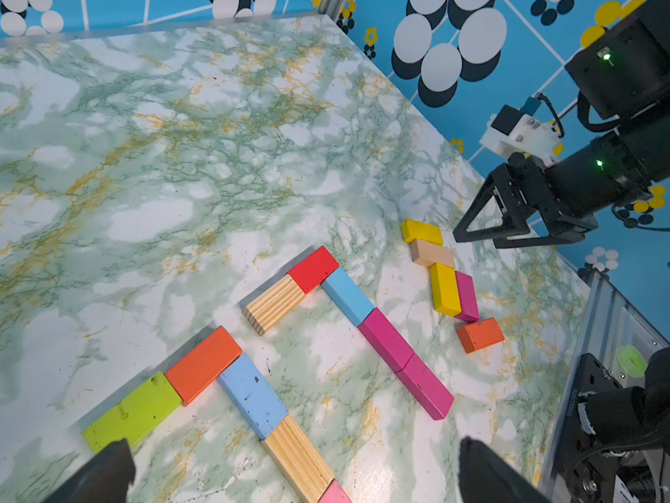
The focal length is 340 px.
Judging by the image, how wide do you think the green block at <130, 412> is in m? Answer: 0.030 meters
